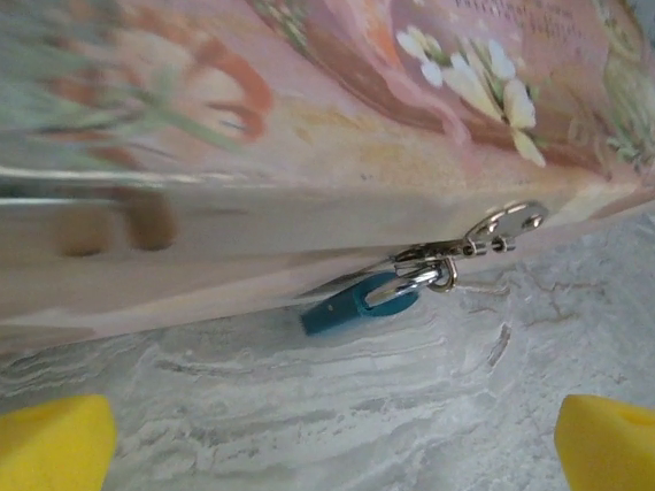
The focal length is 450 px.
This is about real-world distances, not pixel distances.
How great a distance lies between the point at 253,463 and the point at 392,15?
0.369 feet

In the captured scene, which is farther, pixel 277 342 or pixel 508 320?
pixel 508 320

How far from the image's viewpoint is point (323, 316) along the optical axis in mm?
134

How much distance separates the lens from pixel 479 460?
162 millimetres

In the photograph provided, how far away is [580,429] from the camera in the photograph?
0.08m

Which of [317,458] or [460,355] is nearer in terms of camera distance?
[317,458]

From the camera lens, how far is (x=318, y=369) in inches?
5.59

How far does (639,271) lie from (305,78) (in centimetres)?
30.8

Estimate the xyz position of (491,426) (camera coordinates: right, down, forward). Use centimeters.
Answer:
(6.3, 6.9, 17.2)

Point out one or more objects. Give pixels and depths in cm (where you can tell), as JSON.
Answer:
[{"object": "small silver clasp", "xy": [477, 242]}, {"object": "tiny blue-and-silver metal padlock", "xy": [359, 305], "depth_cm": 11.9}]

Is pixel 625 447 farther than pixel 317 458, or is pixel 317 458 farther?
pixel 317 458

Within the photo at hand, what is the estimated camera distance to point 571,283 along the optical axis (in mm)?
240

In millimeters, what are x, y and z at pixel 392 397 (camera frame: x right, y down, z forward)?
(22, 52, 153)

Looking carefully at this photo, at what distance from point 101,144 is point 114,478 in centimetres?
9.2

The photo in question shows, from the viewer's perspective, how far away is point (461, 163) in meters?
0.07

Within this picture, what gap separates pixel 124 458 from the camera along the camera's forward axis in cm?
10.6

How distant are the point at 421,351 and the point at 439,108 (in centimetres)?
11.1

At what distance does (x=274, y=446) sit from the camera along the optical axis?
126mm
